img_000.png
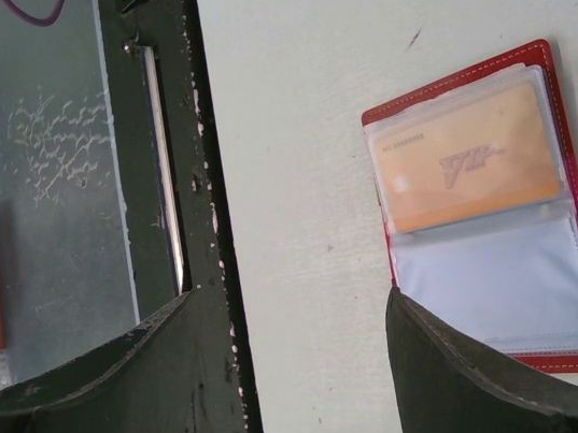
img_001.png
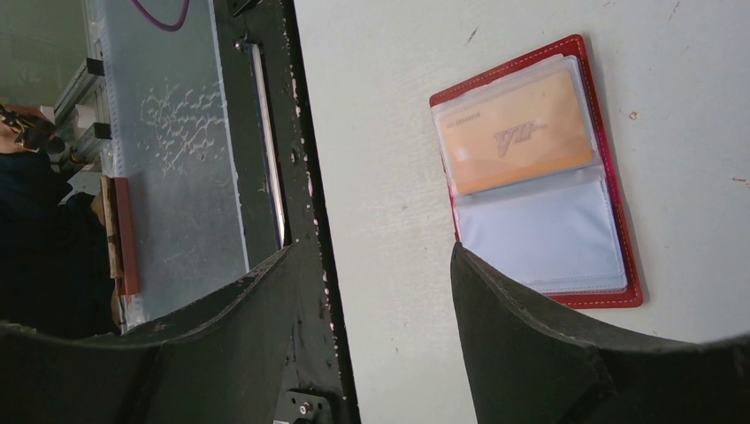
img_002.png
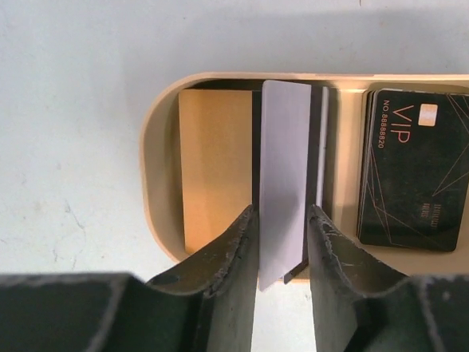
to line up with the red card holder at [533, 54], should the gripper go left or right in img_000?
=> right
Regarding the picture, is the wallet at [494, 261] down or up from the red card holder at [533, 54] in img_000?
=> down
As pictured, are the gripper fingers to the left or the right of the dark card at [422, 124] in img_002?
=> left
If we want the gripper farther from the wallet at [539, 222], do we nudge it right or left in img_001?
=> left
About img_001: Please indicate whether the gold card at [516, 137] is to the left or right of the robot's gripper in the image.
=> right
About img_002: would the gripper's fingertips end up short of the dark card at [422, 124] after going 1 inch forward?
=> yes
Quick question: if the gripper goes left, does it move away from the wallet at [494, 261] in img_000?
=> yes
